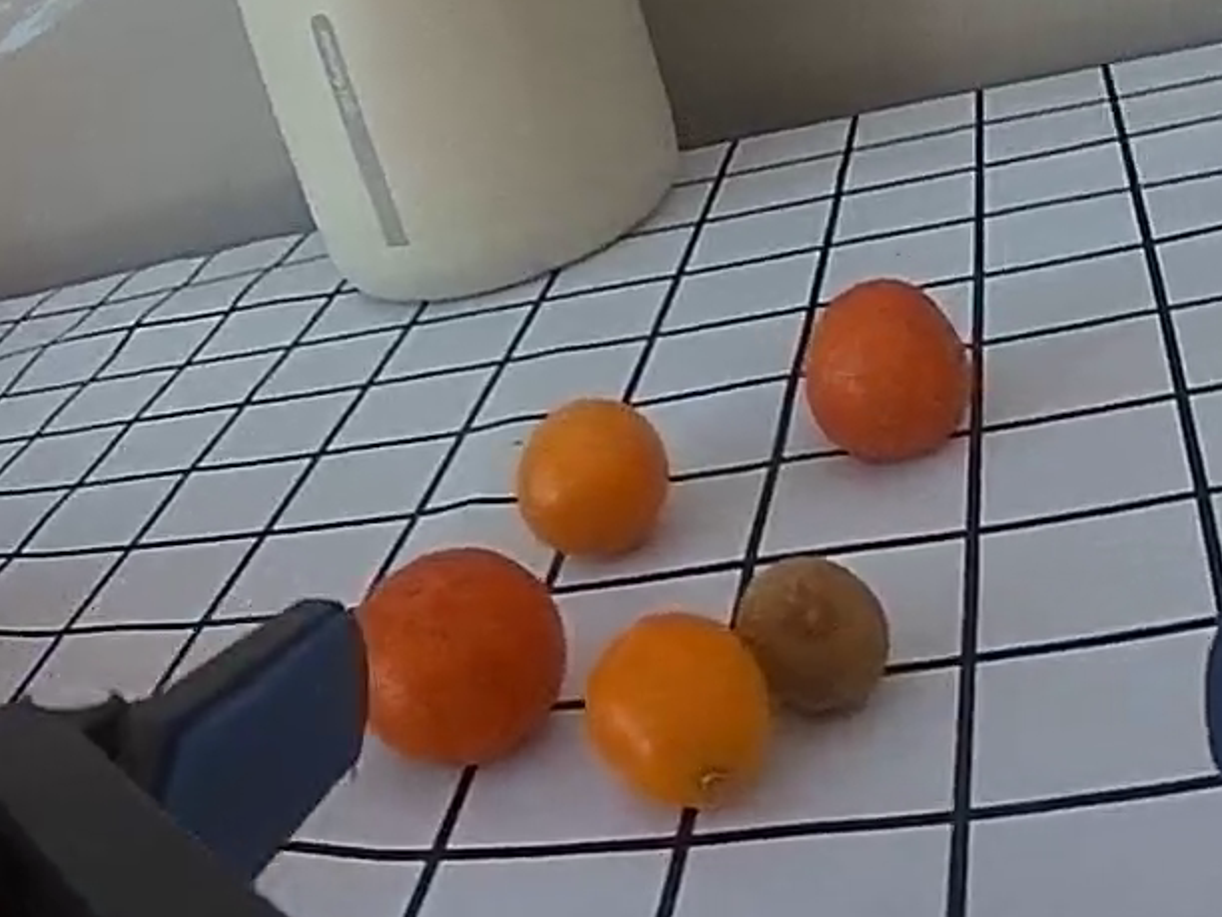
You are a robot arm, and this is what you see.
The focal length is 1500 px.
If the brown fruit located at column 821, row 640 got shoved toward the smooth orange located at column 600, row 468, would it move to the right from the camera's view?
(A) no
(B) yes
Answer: A
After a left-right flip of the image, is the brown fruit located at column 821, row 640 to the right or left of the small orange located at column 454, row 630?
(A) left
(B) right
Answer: A
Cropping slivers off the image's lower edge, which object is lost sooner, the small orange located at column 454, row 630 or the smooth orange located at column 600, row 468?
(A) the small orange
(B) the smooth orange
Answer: A
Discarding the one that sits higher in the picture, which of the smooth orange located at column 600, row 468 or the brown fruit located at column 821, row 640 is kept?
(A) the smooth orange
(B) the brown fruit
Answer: B
